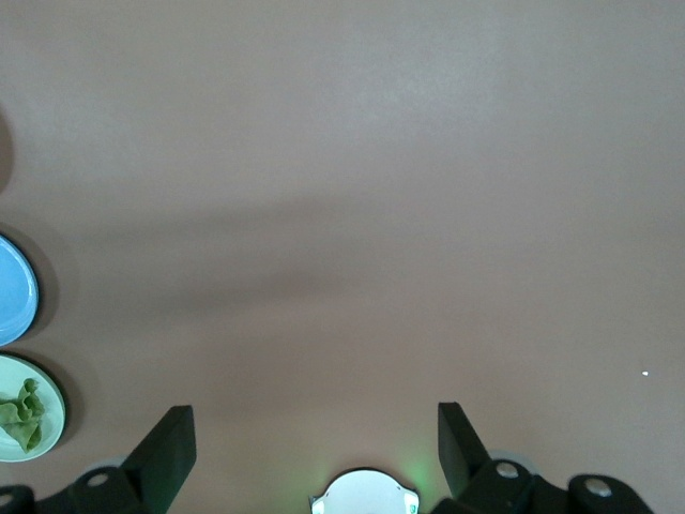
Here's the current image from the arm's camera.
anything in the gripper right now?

No, the gripper is open and isn't holding anything.

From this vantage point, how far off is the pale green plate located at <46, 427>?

0.670 m

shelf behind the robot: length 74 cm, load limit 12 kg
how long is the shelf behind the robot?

The shelf is 74 cm long.

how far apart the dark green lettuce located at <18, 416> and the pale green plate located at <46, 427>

0.044 m

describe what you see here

An open black gripper over a plain greyish-beige surface, with a blue round dish and a pale green plate holding a green leaf at the left edge.

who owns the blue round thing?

Can't tell from the photo.

